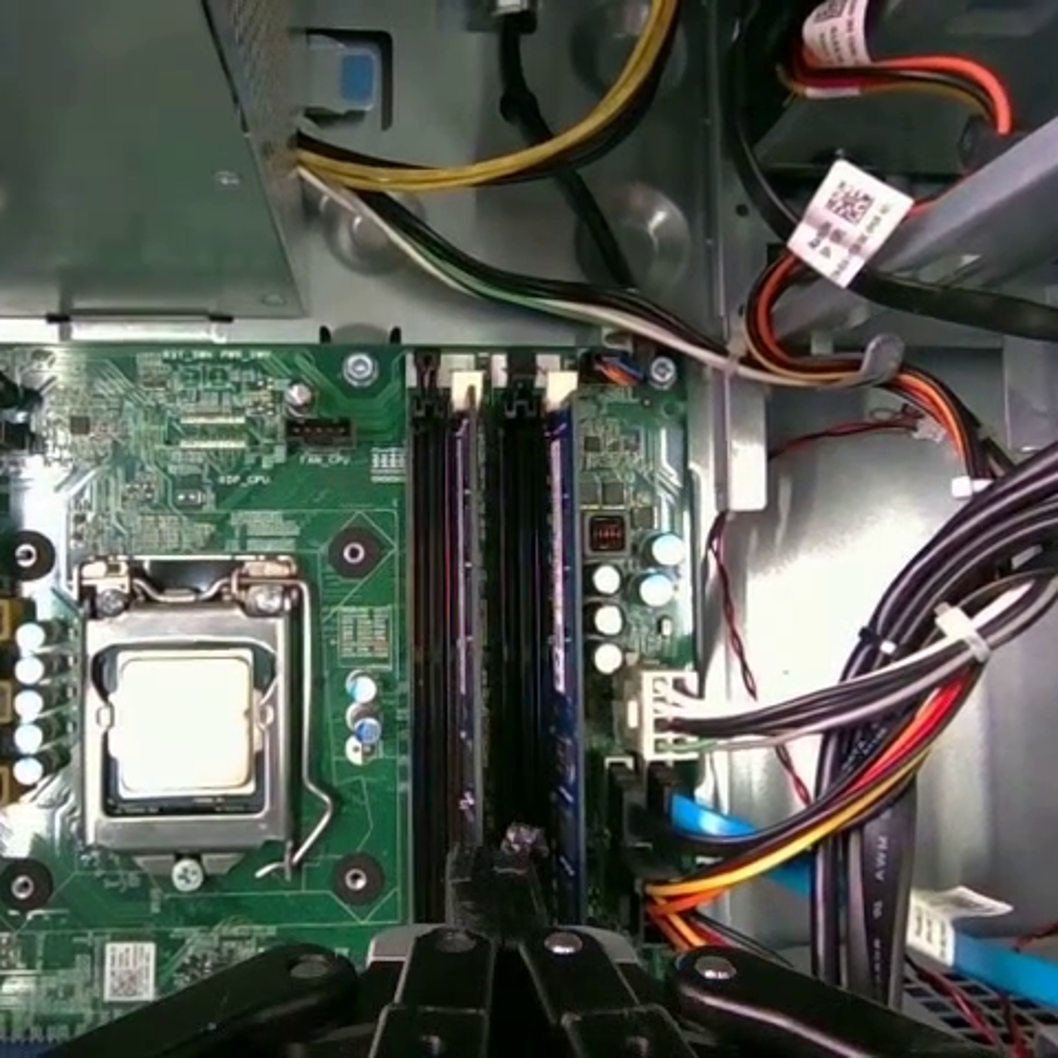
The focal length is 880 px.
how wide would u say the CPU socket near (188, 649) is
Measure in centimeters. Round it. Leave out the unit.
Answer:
5
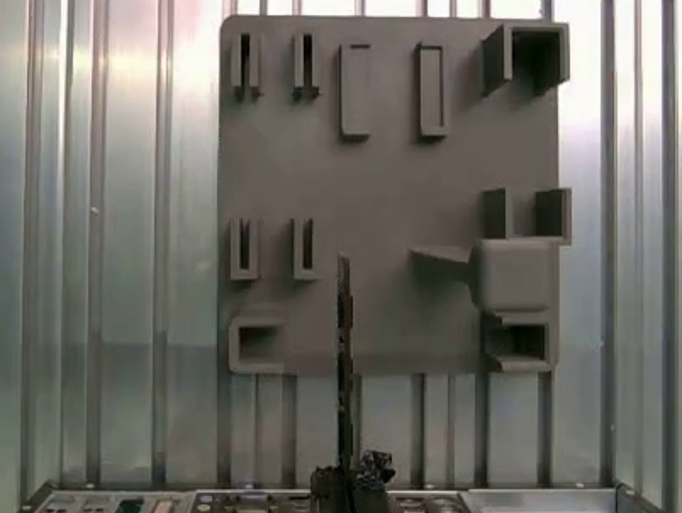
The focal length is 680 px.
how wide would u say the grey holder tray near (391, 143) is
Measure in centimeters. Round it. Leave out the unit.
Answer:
20
